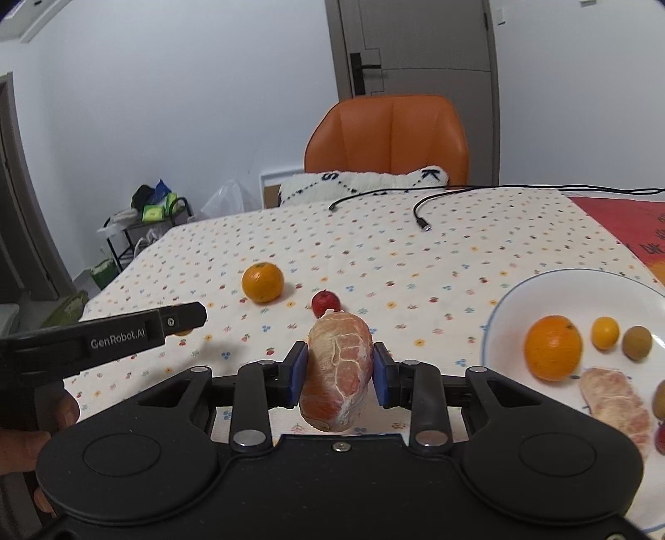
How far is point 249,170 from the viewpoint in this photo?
1.660 metres

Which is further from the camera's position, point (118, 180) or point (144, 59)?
point (118, 180)

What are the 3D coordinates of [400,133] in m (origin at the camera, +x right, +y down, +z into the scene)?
(0.166, -0.404, 0.820)

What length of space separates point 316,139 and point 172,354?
2.579 feet

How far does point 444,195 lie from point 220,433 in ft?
1.464

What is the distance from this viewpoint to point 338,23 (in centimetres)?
120.2

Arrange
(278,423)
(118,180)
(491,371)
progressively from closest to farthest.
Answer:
1. (491,371)
2. (278,423)
3. (118,180)

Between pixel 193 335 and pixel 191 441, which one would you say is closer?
pixel 191 441

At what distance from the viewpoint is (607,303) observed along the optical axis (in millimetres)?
182

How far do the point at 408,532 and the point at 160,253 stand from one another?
50.0cm

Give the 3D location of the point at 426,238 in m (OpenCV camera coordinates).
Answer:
(0.098, -0.042, 0.353)

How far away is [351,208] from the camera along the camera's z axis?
0.463m

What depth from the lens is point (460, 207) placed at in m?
0.422

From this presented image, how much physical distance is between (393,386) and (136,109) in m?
2.120

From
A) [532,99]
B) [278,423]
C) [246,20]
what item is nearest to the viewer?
[278,423]

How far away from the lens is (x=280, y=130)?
1540 millimetres

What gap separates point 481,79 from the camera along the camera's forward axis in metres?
1.328

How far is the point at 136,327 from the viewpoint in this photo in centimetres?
12.7

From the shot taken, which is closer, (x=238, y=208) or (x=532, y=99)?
(x=532, y=99)

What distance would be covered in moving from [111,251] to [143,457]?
2.275 meters

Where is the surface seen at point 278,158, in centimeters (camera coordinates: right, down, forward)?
(-35.6, -64.7, 162.6)

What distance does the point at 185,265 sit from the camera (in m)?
0.380

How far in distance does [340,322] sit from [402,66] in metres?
1.648
